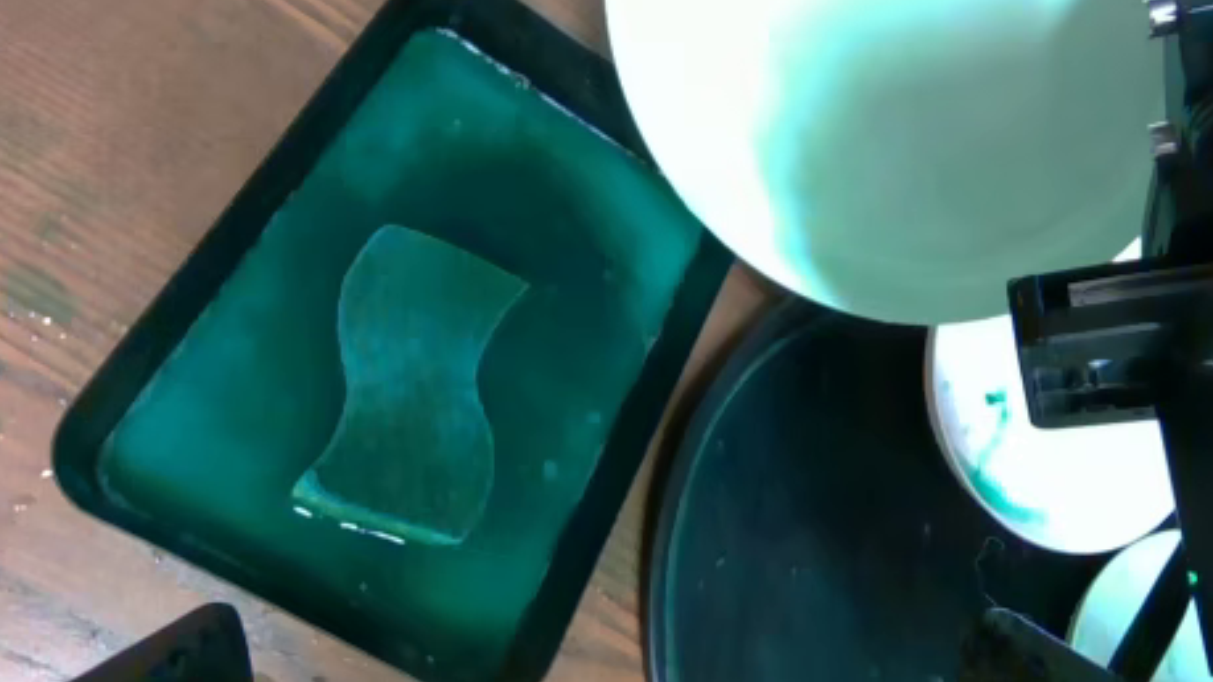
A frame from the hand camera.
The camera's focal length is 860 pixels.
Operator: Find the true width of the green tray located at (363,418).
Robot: 20.0 cm.
